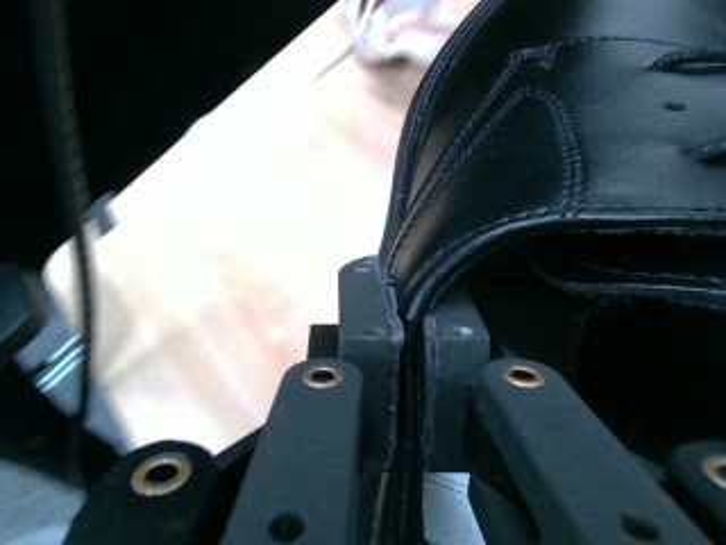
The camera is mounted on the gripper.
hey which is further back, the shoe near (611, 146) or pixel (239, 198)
pixel (239, 198)

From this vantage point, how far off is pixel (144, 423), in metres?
roughly 0.358 m

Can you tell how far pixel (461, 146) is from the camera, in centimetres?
roughly 10.3 cm

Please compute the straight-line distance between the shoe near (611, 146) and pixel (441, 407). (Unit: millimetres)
roughly 52 mm

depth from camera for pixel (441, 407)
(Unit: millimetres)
roughly 81 mm

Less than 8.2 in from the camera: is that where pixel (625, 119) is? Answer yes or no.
yes

